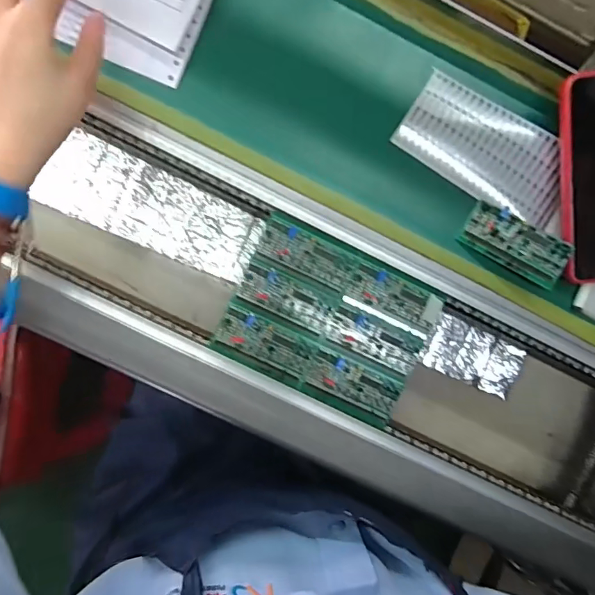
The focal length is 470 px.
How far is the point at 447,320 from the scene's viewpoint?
515mm

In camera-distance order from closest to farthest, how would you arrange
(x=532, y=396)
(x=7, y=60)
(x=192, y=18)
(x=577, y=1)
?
(x=7, y=60) → (x=192, y=18) → (x=577, y=1) → (x=532, y=396)

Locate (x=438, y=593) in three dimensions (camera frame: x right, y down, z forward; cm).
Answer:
(8.6, 18.0, 28.8)

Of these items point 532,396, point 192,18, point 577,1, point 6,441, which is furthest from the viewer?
point 6,441

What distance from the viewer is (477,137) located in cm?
38.9

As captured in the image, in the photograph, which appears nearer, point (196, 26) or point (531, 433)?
point (196, 26)

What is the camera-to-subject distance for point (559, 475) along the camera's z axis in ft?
1.769

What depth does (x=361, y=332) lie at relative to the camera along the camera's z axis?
0.403 meters

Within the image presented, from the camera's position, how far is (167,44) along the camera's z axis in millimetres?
357

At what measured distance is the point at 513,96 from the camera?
15.97 inches

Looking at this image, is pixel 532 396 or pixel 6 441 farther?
pixel 6 441

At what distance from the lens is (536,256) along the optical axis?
0.384m

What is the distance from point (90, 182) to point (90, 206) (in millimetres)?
24

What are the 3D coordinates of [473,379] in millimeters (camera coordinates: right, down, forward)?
(190, 89, 514)

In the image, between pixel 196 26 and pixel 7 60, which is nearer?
pixel 7 60

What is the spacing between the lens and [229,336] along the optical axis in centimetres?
38.9

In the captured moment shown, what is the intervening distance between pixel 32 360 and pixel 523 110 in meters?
0.681

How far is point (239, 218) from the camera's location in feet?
1.581

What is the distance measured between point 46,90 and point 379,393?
33.3cm

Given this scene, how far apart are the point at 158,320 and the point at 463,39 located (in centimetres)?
35.0

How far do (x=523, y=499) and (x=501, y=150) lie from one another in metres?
0.306

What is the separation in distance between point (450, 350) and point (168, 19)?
1.355 feet

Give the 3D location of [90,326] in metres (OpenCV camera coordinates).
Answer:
(-0.166, 0.023, 0.367)
